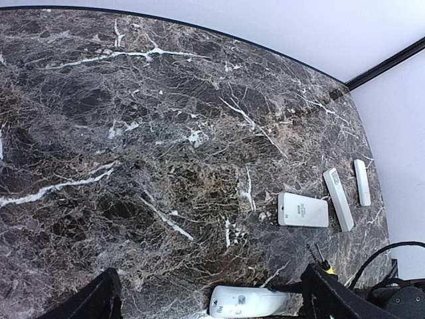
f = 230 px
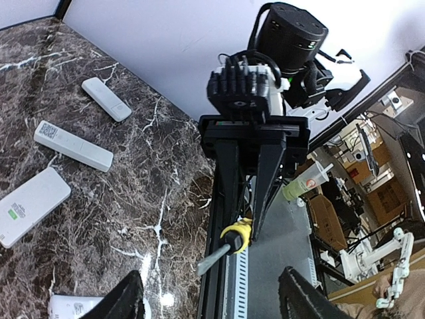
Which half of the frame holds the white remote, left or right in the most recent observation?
left

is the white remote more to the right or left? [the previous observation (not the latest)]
right

